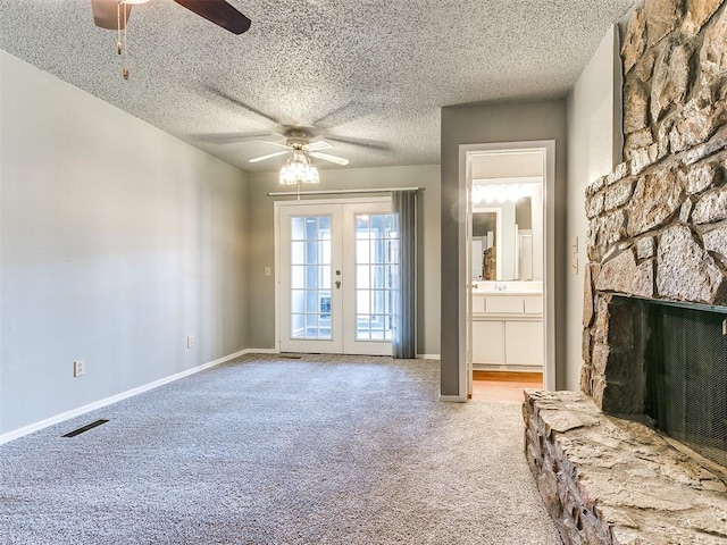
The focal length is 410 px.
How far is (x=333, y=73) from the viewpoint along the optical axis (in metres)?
2.79

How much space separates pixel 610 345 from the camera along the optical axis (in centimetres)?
201

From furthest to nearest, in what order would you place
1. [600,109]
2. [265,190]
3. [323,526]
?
[265,190]
[600,109]
[323,526]

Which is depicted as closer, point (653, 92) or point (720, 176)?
point (720, 176)

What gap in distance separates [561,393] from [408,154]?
3.21m

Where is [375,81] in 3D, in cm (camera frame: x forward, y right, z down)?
(291, 8, -135)

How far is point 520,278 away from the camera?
4.71 meters

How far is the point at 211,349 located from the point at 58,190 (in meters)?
2.37

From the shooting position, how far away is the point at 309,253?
17.8 feet

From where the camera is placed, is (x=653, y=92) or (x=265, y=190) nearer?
(x=653, y=92)

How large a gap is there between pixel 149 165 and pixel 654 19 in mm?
3765

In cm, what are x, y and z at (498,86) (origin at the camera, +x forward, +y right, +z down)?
(299, 98, -135)

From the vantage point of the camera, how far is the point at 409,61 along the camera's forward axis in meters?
2.64

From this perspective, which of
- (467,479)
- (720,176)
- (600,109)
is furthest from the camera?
(600,109)

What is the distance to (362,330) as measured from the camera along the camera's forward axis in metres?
5.30

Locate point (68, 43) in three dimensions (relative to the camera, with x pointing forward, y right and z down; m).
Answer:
(2.46, -1.75, -1.36)

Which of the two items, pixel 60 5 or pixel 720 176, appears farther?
pixel 60 5

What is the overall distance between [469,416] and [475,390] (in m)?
0.75

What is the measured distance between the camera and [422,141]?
4227 mm

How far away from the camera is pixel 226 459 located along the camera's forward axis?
2260mm

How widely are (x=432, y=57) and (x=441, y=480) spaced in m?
2.43

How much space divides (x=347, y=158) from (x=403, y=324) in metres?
2.08

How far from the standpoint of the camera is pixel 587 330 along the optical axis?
2285mm
